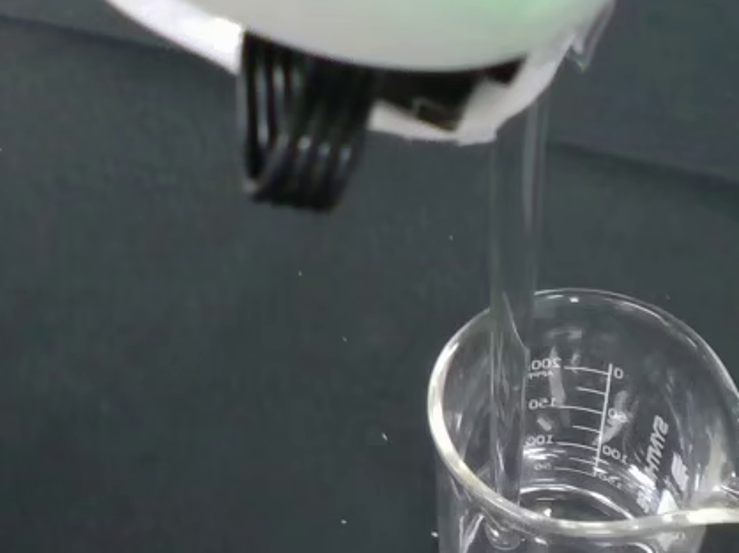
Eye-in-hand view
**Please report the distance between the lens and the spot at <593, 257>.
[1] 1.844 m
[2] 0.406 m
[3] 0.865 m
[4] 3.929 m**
2

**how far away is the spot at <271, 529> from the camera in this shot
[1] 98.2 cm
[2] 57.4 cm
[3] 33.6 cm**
3

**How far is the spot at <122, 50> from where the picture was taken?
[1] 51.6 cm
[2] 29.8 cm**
1

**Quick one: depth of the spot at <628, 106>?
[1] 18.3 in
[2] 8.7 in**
1

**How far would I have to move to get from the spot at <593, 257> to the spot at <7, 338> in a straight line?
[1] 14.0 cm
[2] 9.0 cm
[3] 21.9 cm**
3

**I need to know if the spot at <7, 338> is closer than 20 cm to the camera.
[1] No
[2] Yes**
1

